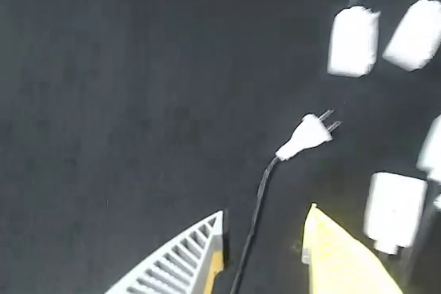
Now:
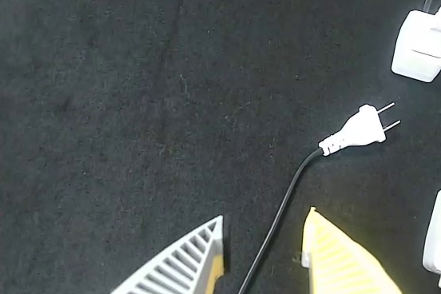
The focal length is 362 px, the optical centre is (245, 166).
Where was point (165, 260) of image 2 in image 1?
on the gripper
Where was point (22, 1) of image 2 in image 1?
[14, 72]
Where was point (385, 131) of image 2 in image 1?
[330, 132]
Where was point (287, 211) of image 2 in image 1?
[261, 212]
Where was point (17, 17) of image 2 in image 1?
[15, 89]
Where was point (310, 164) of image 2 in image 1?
[274, 171]
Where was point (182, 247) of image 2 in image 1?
on the gripper
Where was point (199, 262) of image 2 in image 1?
on the gripper
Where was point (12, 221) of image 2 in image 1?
[68, 259]
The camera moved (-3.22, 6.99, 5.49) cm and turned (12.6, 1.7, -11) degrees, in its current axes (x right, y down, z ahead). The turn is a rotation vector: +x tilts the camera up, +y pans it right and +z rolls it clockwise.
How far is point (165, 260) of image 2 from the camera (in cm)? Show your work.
Same point in image 1: it moves with the camera, so can't triangulate
Depth by eye ≈ 10.3 cm
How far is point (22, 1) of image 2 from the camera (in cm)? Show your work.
Same point in image 1: (14, 72)
Lens distortion: small
Without the rotation = (14, 72) rotated by (-12.6, -1.7, 11) degrees = (24, 110)
Shift in y = 110 - 1 = 109 px
Pixels from centre = 110 - 166 = -56 px
Depth = (focal length * move down - pixels from centre * move ahead) / shift = (362 * 6.99 - (-56) * 5.49) / 109 = (2530.38 - (-307.44)) / 109 = 2837.82 / 109 = 26.0 cm
